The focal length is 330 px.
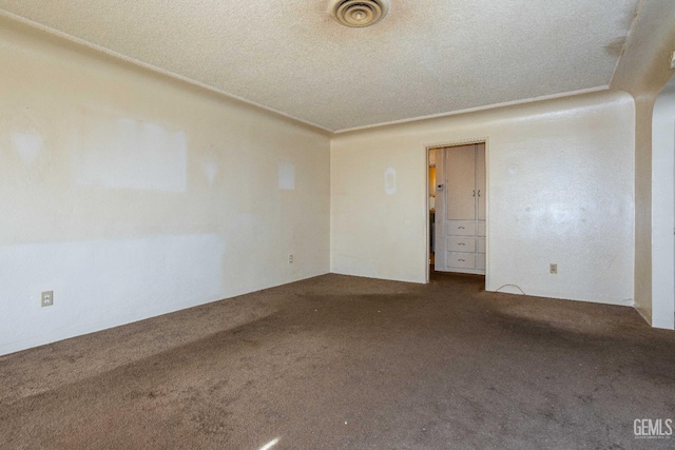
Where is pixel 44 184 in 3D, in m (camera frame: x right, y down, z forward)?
(-2.24, -0.31, 2.54)

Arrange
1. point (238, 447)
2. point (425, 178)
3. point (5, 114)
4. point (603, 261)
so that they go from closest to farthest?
point (238, 447) < point (5, 114) < point (603, 261) < point (425, 178)

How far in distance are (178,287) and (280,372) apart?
6.18ft

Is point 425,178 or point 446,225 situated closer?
point 425,178

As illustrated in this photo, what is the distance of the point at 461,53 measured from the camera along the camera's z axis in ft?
8.64

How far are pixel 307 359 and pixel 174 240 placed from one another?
1993mm

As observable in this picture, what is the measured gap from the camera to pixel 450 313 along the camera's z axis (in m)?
3.35

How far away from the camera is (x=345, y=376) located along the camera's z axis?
79.7 inches

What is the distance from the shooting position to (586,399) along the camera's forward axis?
69.6 inches

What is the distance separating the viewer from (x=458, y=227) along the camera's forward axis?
5.81 m

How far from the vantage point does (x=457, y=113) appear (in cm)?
411

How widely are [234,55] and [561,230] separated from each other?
396 centimetres

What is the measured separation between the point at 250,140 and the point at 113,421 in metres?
3.30

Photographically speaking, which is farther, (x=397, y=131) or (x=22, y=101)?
(x=397, y=131)

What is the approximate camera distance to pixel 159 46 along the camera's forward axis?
100.0 inches

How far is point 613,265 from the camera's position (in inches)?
144

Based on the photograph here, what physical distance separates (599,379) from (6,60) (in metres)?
4.46

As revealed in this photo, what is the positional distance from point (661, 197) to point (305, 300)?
138 inches

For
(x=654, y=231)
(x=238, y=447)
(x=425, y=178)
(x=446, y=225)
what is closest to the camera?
(x=238, y=447)

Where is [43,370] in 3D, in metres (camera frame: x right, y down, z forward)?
(-1.87, 0.92, 2.11)

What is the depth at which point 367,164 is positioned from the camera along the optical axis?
17.4ft

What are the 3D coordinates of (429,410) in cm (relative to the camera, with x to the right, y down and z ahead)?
(47, 94, 167)

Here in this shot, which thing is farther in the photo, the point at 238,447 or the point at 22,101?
the point at 22,101
